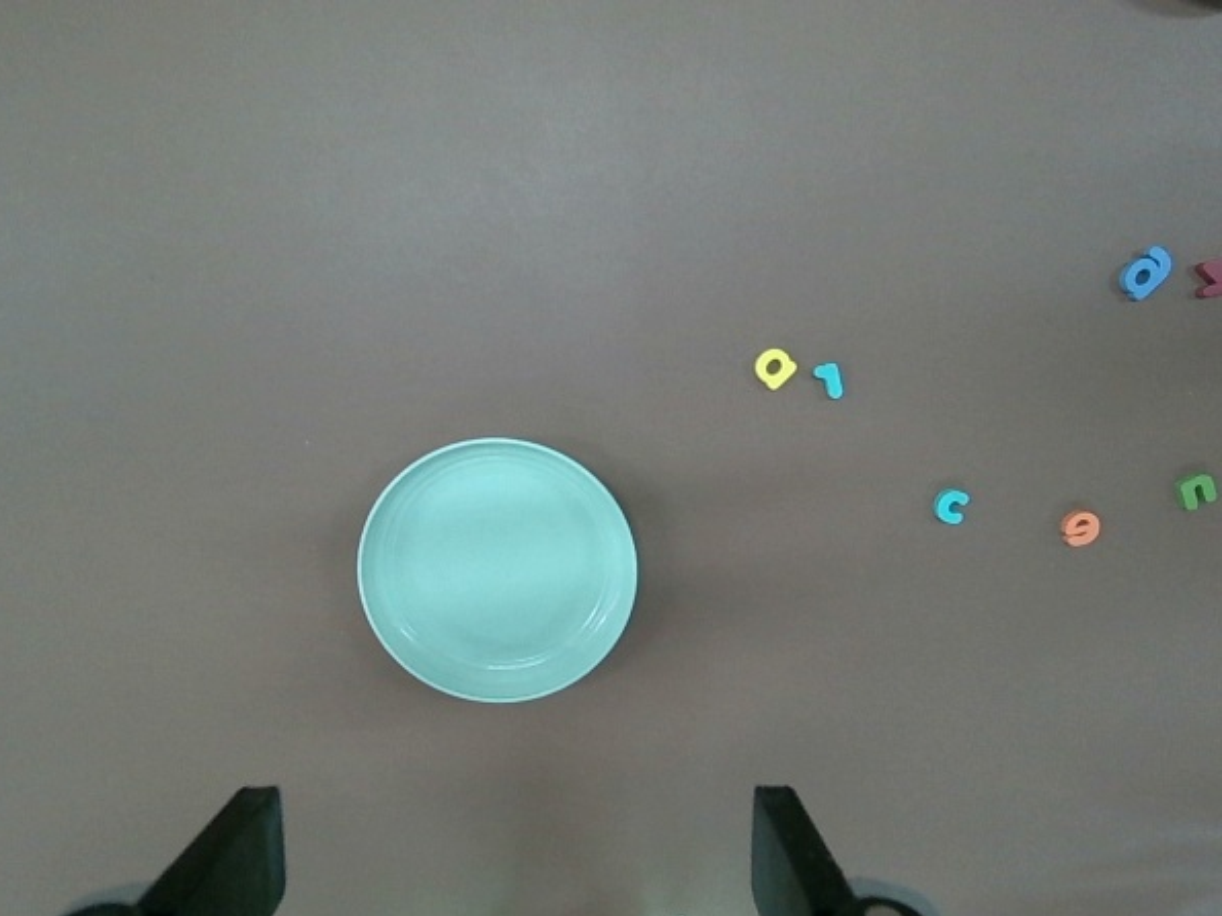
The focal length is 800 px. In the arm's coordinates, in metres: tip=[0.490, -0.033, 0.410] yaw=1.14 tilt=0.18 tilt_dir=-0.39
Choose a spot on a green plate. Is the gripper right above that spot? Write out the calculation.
Green plate: at (498, 555)
Where the gripper would land: (551, 433)
Gap right in the image ≈ -0.040 m
Gap up in the image ≈ -0.088 m
Image right, in the arm's axes = (cos(yaw), sin(yaw)) = (cos(1.14), sin(1.14)) = (0.418, 0.909)
Image up, in the arm's axes = (-sin(yaw), cos(yaw)) = (-0.909, 0.418)
Move = gap right × image right + gap up × image up = -0.040 × (0.418, 0.909) + (-0.088) × (-0.909, 0.418) = (0.063, -0.073) m
New position = tip + move = (0.490, -0.033) + (0.063, -0.073) = (0.553, -0.106) m
Distance to move = √(0.063² + (-0.073)²) = 0.096 m
Lined up (within 0.02 m)? 0.096 ≥ 0.02, so no
